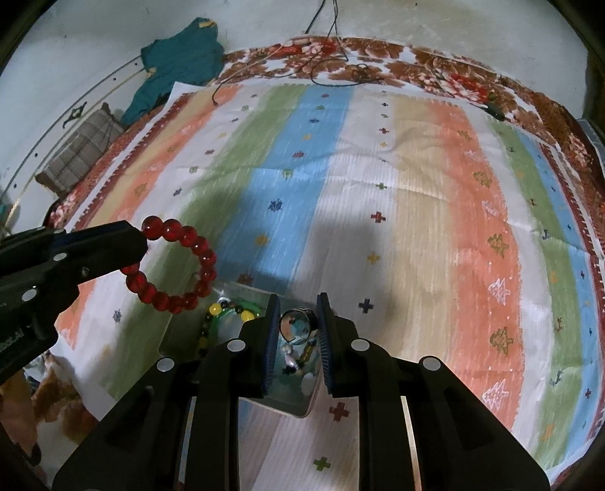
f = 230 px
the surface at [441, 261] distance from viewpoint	251 millimeters.
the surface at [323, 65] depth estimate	596 millimeters.
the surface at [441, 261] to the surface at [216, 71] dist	957 millimeters.
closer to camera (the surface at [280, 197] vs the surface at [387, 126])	The surface at [280, 197].
